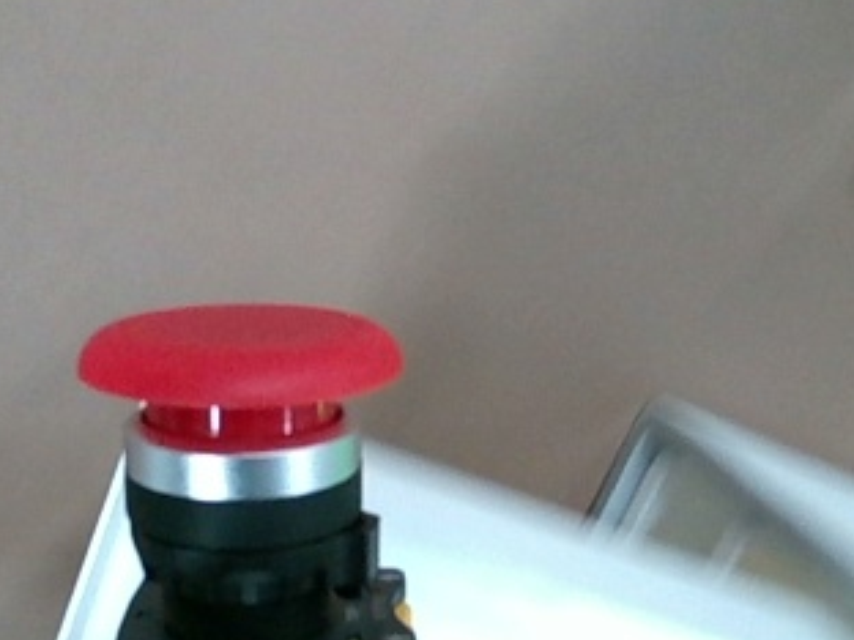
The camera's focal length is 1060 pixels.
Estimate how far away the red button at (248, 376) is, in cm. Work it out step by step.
Physical size: about 3.9 cm
Opposite edges: (80, 376), (395, 376)
Size in pixels = 395 - 80 = 315 px
Distance = focal length * physical size / size in pixels = 1060 * 3.9 / 315 = 13.1 cm
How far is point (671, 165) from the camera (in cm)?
37.3
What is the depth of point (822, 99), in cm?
36.7
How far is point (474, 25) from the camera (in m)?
0.36
